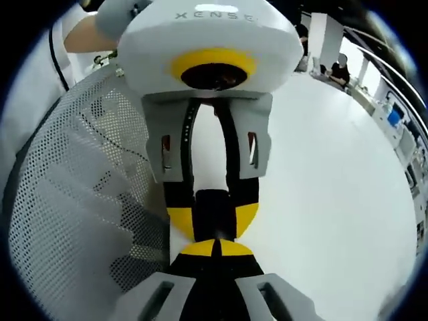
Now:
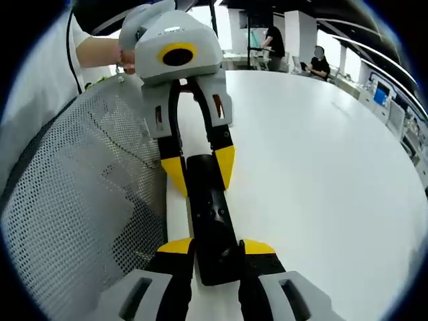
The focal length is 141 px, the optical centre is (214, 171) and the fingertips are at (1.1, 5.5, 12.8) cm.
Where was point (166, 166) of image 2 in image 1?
[172, 214]
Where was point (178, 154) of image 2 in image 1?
[190, 202]
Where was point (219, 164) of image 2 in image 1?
[237, 217]
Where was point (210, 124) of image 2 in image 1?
[237, 173]
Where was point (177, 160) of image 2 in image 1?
[187, 210]
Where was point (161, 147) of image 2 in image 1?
[168, 191]
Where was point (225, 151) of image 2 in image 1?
[248, 207]
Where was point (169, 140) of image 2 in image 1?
[179, 185]
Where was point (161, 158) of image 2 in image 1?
[166, 207]
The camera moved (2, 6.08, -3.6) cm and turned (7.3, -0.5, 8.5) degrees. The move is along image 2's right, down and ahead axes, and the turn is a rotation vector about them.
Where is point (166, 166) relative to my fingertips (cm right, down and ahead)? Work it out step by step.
In image 1: (172, 214)
Lens distortion: small
Without the rotation = (172, 214) rotated by (-7.3, 0.5, -8.5) degrees = (180, 240)
Shift in y = 240 - 166 = 74 px
Pixels from centre = 240 - 171 = 69 px
Depth = (focal length * move down - pixels from centre * move ahead) / shift = (141 * 6.08 - 69 * (-3.6)) / 74 = (857.28 - (-248.4)) / 74 = 1105.68 / 74 = 14.9 cm
Right of the camera ≈ -5.3 cm
Down from the camera ≈ -0.5 cm
From the fingertips = (right, down, depth) - fingertips = (-5.3, -0.5, 14.9) - (1.1, 5.5, 12.8) = (-6.4, -6.0, 2.1) cm
Between the fingers? no
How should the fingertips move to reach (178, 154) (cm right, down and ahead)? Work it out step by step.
In image 1: (190, 202)
Lens distortion: small
Without the rotation = (190, 202) rotated by (-7.3, 0.5, -8.5) degrees = (197, 225)
Shift in y = 225 - 154 = 71 px
Pixels from centre = 225 - 171 = 54 px
Depth = (focal length * move down - pixels from centre * move ahead) / shift = (141 * 6.08 - 54 * (-3.6)) / 71 = (857.28 - (-194.4)) / 71 = 1051.68 / 71 = 14.8 cm
Right of the camera = (x - centre x) * depth / focal length = (178 - 214) * 14.8 / 141 = -3.8 cm
Down from the camera = (y - centre y) * depth / focal length = (154 - 171) * 14.8 / 141 = -1.8 cm
From the fingertips = (right, down, depth) - fingertips = (-3.8, -1.8, 14.8) - (1.1, 5.5, 12.8) = (-4.9, -7.3, 2.0) cm
Between the fingers? no
